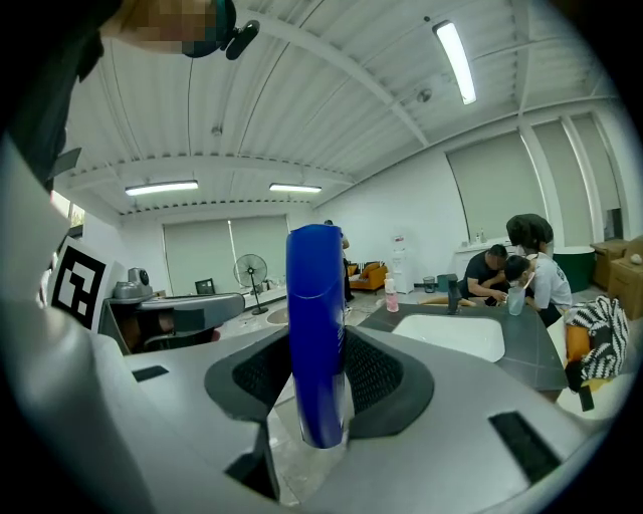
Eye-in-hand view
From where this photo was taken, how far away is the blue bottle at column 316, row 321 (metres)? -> 0.08
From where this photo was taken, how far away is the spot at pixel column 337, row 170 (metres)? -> 3.04
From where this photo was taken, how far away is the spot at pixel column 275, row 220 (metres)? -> 4.42
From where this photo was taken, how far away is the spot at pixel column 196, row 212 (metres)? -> 3.02
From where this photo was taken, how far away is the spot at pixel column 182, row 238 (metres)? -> 2.92
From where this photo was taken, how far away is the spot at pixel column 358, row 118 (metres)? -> 1.63
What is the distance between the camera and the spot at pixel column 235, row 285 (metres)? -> 3.66
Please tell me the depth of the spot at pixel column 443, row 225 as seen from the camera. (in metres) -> 2.29
